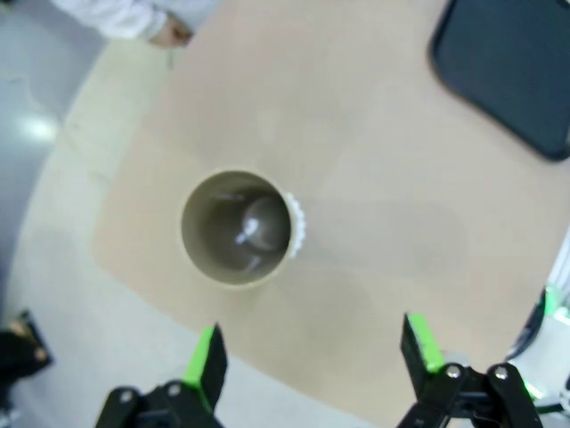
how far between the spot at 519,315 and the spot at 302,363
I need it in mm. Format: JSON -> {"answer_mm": 304}
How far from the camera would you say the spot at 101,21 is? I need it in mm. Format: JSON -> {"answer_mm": 448}
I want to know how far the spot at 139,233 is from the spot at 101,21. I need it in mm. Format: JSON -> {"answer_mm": 410}
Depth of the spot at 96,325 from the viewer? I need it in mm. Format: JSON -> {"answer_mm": 1374}
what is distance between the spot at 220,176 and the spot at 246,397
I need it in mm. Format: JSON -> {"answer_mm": 1351}
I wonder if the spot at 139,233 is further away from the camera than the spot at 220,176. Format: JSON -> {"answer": true}
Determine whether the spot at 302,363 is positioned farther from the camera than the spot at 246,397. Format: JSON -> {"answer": false}
